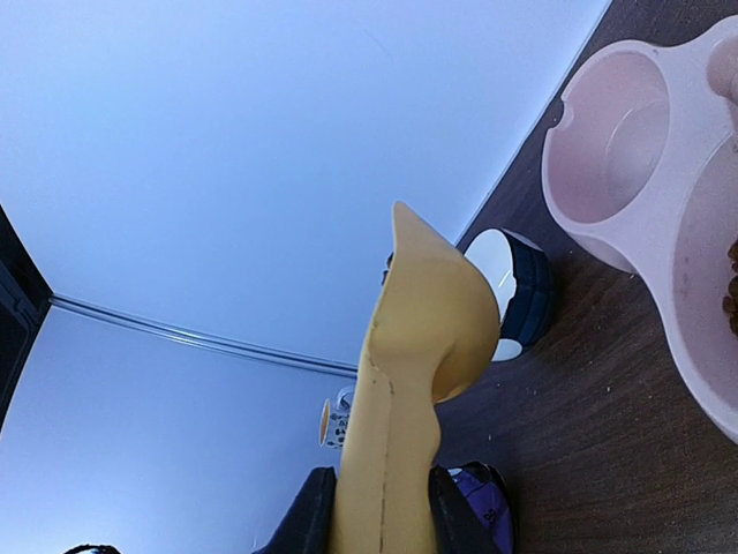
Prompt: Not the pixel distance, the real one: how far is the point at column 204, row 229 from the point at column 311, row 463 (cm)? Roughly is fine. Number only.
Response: 61

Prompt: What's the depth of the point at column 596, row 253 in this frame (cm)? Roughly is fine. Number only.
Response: 23

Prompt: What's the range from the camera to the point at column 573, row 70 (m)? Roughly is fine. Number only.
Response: 0.33

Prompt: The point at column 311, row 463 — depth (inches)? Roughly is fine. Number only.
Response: 34

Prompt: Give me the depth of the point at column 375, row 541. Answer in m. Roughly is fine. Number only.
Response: 0.06

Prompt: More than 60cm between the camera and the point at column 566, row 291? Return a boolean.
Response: False

